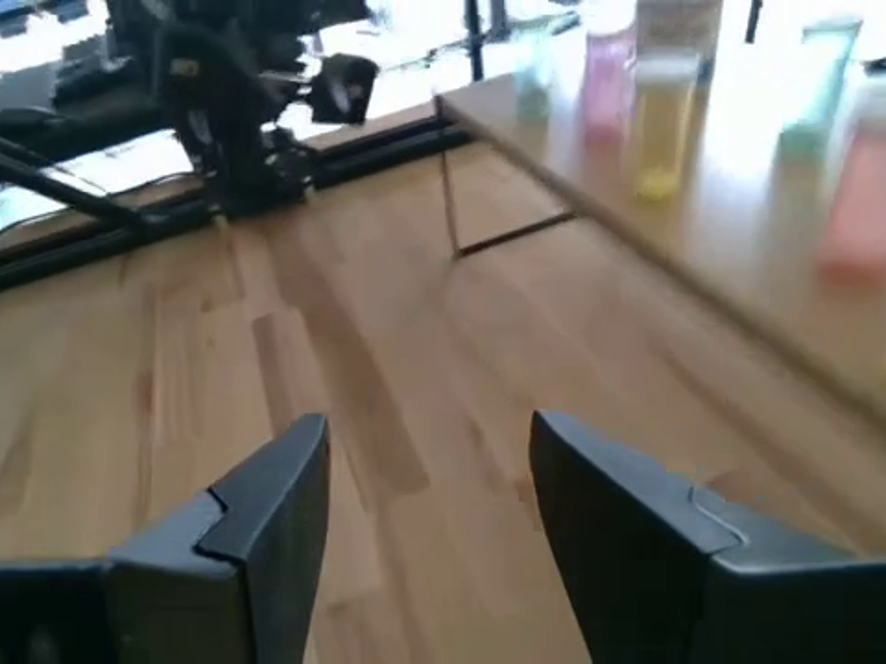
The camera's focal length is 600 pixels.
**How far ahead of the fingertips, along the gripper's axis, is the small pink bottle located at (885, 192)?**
12.1 cm

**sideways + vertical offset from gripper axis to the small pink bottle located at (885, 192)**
17.0 cm to the right / 2.8 cm up

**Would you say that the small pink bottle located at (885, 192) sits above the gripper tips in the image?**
yes

